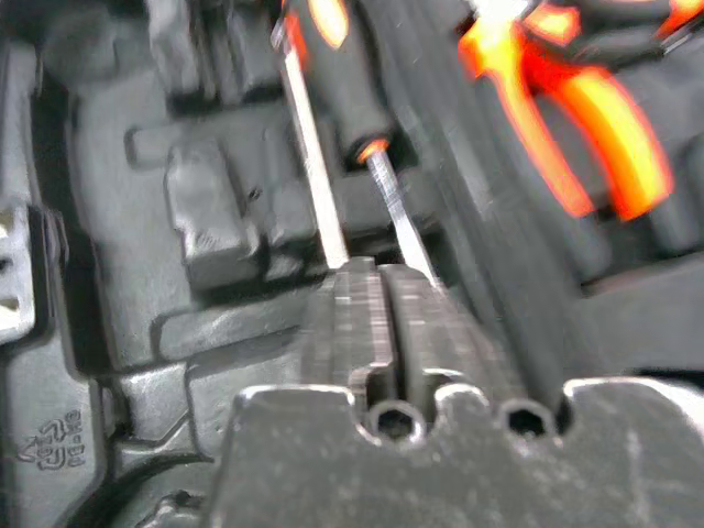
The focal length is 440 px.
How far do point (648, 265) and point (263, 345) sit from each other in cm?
11.9

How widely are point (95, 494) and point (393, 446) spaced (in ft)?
0.298

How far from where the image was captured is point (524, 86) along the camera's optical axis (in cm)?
15.1

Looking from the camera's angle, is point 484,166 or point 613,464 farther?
point 484,166

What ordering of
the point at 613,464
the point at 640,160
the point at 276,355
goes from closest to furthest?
1. the point at 613,464
2. the point at 276,355
3. the point at 640,160

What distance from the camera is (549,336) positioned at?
0.117 meters

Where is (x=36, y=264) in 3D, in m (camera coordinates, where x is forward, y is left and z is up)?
(0.117, 0.084, -0.001)

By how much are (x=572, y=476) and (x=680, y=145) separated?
5.58 inches

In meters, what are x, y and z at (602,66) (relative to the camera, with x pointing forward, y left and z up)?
(0.153, -0.089, 0.068)

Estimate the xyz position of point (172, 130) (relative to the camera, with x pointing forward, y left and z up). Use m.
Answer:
(0.155, 0.063, 0.047)

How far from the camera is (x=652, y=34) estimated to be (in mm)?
161

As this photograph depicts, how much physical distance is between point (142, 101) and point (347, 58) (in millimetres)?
77

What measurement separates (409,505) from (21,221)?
0.420 feet

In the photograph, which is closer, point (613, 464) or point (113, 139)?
point (613, 464)

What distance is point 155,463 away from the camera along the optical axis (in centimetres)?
10.9

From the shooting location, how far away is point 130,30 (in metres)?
0.167

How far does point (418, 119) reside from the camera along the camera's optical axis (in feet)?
0.470

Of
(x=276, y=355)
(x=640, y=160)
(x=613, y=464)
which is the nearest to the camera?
(x=613, y=464)

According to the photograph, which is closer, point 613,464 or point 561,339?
point 613,464

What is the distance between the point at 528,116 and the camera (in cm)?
14.2

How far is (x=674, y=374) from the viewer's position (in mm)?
120

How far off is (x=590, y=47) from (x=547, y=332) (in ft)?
0.349

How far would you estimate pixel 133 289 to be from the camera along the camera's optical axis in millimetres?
134
